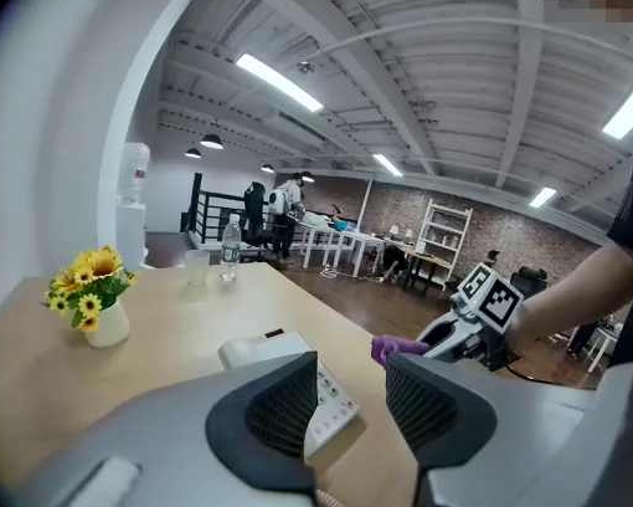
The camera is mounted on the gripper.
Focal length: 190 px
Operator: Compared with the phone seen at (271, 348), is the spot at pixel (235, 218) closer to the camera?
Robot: No.
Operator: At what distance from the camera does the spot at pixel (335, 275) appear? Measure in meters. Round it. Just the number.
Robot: 3.51
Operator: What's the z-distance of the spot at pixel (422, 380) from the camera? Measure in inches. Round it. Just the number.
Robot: 2
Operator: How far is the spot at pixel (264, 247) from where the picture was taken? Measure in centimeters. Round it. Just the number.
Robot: 307
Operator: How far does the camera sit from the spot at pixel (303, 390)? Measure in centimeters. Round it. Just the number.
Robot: 8
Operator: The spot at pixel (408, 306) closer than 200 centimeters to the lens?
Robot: No.
